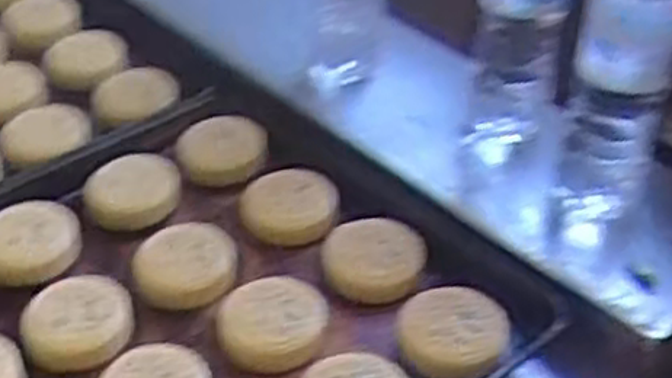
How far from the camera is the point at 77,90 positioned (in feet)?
3.260

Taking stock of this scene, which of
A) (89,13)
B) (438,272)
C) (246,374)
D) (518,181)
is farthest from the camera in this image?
(89,13)

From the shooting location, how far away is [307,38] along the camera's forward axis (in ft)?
3.243

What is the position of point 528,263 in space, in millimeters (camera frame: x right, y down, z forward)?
(147, 57, 776)

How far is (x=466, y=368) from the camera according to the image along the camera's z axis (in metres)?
0.694

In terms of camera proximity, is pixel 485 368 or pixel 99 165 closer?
pixel 485 368

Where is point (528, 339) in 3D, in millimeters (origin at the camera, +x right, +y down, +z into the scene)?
(133, 104, 706)

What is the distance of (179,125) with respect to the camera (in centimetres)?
92.1

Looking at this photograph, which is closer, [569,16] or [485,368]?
[485,368]

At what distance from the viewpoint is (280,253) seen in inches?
31.60

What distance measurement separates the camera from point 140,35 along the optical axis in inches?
41.27

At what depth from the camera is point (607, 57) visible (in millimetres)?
699

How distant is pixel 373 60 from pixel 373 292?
0.285m

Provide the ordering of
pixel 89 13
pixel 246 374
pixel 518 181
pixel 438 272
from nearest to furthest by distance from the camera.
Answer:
pixel 246 374 < pixel 438 272 < pixel 518 181 < pixel 89 13

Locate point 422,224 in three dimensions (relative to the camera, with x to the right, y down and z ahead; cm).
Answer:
(6.9, 2.8, 80.6)

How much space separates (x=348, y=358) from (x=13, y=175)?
34.7 cm

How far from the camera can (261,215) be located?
32.11 inches

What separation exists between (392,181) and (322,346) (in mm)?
184

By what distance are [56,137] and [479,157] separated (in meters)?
0.375

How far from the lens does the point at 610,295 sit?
74.0cm

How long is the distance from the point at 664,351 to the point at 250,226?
324 millimetres

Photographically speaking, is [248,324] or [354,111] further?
[354,111]

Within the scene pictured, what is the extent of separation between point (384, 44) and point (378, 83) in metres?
0.043
